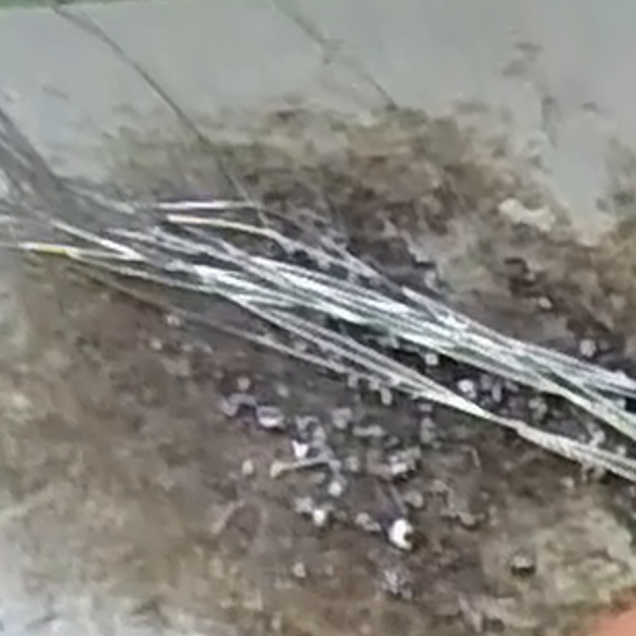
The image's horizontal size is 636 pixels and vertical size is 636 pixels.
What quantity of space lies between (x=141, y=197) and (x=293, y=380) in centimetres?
7.6

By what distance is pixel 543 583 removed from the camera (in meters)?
0.277

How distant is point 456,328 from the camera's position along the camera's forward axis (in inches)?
12.83

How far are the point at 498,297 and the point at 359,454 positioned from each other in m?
0.061

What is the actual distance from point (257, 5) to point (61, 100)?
2.79 inches

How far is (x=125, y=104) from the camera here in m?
0.404

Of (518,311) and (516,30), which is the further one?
(516,30)

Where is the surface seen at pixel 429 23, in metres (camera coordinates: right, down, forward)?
(0.031, -0.080, 0.433)

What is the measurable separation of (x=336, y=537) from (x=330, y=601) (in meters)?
0.015

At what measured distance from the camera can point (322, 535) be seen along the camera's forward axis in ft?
0.939

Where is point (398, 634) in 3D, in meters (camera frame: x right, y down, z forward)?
(0.014, 0.055, 0.268)

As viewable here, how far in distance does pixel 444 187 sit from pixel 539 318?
0.052 m

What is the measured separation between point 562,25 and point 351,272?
128 mm

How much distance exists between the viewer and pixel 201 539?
0.944ft

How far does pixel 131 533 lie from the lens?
29.0 cm

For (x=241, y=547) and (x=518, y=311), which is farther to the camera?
(x=518, y=311)

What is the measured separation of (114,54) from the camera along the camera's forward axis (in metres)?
0.421

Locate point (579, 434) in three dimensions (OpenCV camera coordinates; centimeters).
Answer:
(5.2, 2.3, 30.4)

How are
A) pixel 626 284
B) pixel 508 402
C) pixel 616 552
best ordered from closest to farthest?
pixel 616 552 → pixel 508 402 → pixel 626 284

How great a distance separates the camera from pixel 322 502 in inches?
11.53

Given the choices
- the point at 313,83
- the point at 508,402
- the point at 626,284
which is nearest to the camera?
the point at 508,402

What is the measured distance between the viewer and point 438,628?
26.8cm
